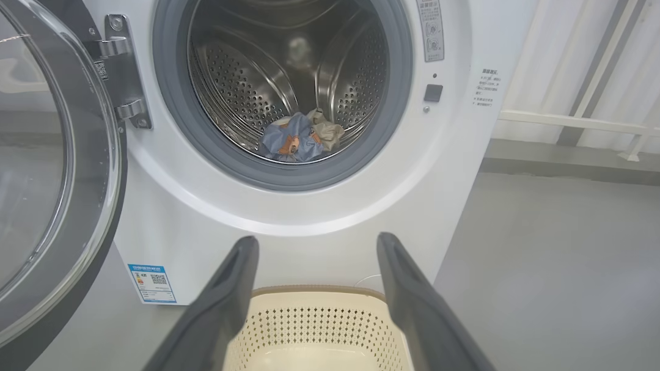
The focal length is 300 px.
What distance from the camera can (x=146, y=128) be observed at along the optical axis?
0.393 meters

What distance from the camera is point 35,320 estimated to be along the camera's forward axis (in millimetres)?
187

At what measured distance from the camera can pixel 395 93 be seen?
0.388 m

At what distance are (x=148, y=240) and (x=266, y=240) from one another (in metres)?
0.195

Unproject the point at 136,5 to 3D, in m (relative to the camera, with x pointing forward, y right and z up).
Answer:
(0.318, -0.213, 0.200)

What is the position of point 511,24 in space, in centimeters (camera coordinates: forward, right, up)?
(33.4, 20.6, 18.3)

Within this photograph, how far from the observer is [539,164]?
4.282 ft

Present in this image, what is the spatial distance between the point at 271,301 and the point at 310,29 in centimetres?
53.6

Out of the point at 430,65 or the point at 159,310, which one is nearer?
the point at 430,65

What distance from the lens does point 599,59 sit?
1190 millimetres

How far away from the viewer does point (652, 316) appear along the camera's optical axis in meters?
0.653

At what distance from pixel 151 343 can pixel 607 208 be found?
4.866 ft

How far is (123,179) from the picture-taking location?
10.35 inches

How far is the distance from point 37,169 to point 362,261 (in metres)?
0.442

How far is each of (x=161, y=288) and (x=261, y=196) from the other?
0.285 m

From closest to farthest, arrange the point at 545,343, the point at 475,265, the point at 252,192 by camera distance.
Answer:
the point at 252,192
the point at 545,343
the point at 475,265

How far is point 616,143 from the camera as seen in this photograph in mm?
1387

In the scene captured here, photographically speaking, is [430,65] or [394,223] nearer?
[430,65]

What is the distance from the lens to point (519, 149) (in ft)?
4.535

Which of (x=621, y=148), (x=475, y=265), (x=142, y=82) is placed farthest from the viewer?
(x=621, y=148)

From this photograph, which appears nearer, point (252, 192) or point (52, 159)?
point (52, 159)

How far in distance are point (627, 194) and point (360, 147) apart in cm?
142.1

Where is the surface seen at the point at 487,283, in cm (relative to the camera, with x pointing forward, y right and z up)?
(71.7, 38.3, -23.8)
